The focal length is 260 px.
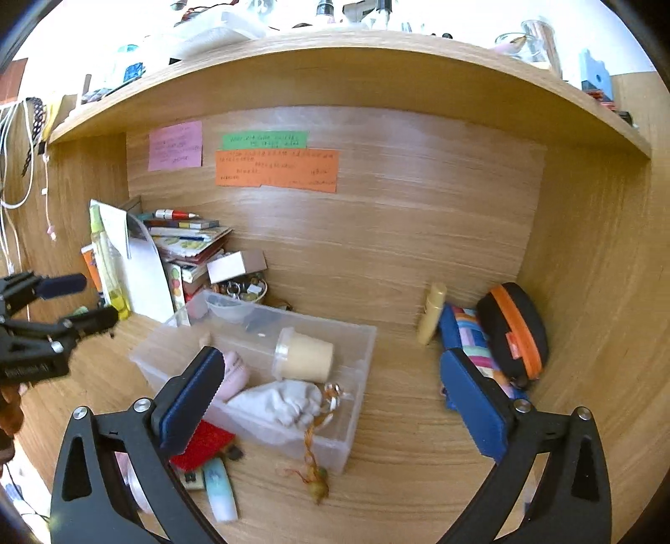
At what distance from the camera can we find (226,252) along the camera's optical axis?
1.455 feet

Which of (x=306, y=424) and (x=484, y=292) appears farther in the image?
(x=484, y=292)

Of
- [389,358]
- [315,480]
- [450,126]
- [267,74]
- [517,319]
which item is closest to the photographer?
[315,480]

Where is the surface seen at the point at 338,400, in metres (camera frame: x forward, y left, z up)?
(0.240, -0.008, -0.123)

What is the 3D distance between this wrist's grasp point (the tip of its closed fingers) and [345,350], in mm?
206

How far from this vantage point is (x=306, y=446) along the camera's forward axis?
175mm

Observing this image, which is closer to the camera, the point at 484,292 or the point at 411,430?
the point at 411,430

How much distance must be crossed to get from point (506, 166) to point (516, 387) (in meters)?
0.302

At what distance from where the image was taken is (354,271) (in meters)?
0.413

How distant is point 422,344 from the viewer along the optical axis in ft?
1.287

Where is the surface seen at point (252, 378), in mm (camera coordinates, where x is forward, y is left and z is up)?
(311, 103, -131)

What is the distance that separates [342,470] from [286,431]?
8.1 centimetres

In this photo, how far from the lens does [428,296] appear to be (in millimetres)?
370

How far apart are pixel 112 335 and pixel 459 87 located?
617mm

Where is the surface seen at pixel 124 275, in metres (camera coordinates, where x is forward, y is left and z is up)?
(0.364, 0.376, 0.005)

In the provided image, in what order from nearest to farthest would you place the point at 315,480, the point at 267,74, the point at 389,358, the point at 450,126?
the point at 315,480 → the point at 267,74 → the point at 450,126 → the point at 389,358

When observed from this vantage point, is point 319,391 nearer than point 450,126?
Yes

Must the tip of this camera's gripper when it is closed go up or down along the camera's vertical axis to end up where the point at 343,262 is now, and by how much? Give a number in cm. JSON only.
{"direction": "up", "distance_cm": 6.1}

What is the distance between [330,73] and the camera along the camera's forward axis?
22.2 cm

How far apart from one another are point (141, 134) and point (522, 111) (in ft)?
2.121

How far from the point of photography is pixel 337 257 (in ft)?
1.342

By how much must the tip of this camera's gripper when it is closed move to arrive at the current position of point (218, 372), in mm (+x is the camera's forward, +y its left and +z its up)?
(-32, 49, -4)

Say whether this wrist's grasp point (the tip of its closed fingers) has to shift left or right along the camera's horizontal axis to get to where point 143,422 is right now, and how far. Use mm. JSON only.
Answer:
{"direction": "left", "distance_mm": 55}

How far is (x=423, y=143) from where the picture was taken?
0.306 meters

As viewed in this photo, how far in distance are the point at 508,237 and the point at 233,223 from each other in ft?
1.489

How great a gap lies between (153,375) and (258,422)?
140 millimetres

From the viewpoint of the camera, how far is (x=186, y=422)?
0.215ft
